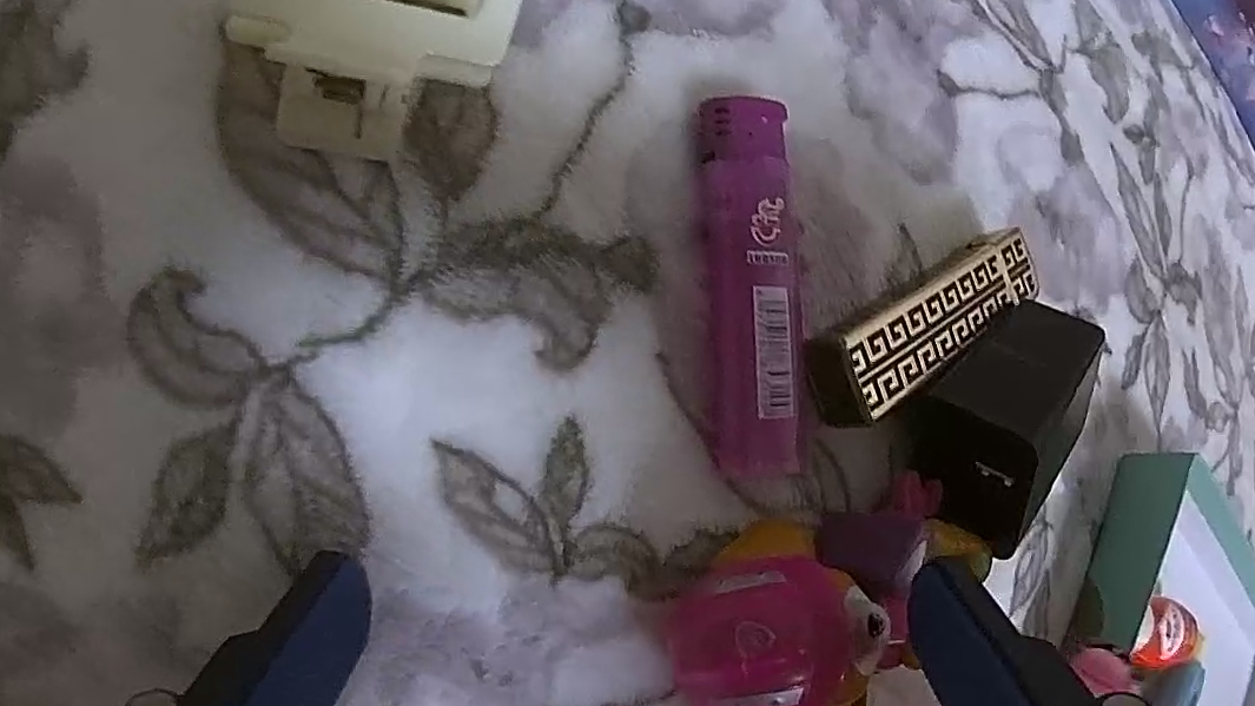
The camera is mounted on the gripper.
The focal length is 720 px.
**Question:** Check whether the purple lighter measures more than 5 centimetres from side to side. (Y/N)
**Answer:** N

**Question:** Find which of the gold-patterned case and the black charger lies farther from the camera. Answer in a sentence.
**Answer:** The gold-patterned case is the more distant one.

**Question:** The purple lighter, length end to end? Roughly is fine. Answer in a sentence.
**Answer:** I'd put the purple lighter at 8 centimetres.

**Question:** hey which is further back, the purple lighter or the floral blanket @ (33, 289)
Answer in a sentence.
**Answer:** The purple lighter is further away.

